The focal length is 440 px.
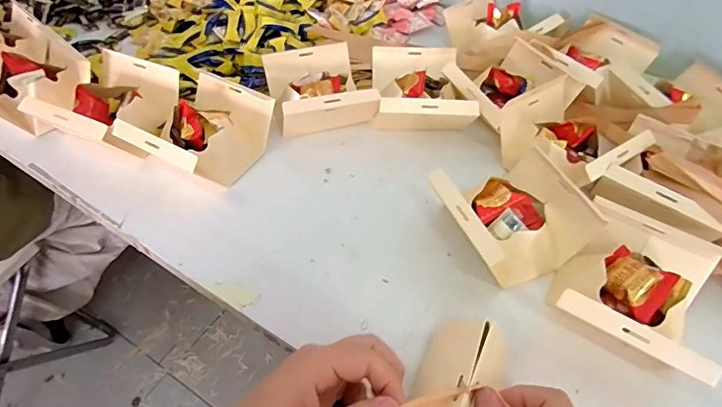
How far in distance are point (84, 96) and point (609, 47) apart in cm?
76.2

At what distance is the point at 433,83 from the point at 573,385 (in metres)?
0.434

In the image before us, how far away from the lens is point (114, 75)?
0.607 metres

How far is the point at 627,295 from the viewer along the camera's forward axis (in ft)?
1.364

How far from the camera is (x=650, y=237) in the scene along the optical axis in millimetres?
458

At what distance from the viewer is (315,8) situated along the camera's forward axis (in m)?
0.765

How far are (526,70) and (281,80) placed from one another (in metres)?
0.360

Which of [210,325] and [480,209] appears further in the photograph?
[210,325]

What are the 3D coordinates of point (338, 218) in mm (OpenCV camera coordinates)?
(-27, 17, 520)

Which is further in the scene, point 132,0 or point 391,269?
point 132,0

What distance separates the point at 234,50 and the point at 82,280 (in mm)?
662

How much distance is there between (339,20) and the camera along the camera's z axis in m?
0.750

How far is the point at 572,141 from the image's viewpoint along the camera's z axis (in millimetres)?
567

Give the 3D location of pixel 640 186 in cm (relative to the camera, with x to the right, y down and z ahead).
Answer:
(30.6, -1.8, 48.1)

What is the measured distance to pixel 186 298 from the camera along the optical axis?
120.5cm

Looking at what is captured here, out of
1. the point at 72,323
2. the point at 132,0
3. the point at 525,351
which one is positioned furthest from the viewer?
the point at 72,323

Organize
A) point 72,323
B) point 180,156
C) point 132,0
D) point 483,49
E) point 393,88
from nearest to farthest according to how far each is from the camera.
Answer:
point 180,156 < point 393,88 < point 483,49 < point 132,0 < point 72,323

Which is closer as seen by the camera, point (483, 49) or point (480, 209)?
point (480, 209)

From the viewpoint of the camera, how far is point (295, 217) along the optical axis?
0.513m

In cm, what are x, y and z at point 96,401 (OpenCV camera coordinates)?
(-62.6, 46.8, 103.9)

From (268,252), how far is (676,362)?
385 millimetres

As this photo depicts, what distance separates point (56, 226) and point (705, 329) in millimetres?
1008

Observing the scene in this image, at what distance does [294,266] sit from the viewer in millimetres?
473
